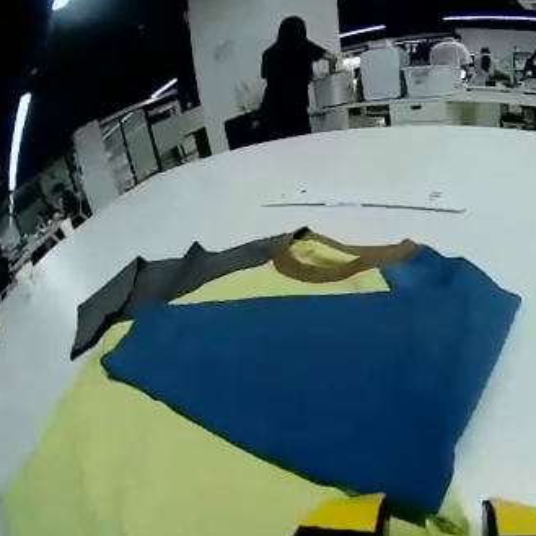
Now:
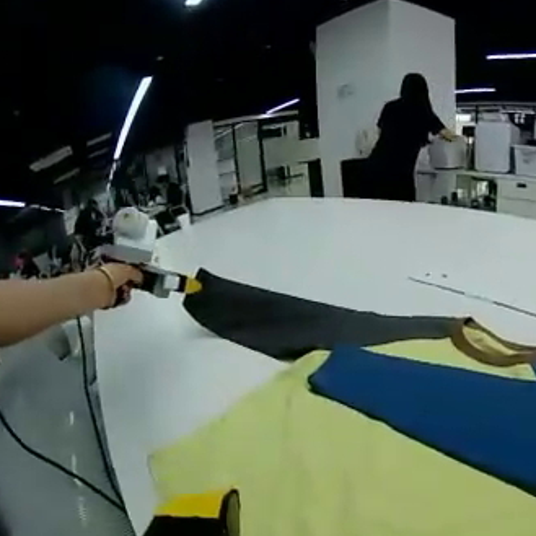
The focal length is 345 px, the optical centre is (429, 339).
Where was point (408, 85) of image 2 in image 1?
[285, 28]
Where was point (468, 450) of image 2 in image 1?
[289, 439]
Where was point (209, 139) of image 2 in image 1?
[97, 140]
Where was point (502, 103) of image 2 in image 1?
[393, 39]
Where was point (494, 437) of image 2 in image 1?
[335, 404]
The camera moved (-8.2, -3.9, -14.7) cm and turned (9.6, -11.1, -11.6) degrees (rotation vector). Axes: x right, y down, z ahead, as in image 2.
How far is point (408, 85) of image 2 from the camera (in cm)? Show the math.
Match in image 1: (285, 28)
Lens distortion: too large to triangulate
Depth ~ 193.0 cm
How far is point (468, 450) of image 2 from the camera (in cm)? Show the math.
Match in image 1: (289, 439)
Lens distortion: too large to triangulate
Depth ~ 29.6 cm
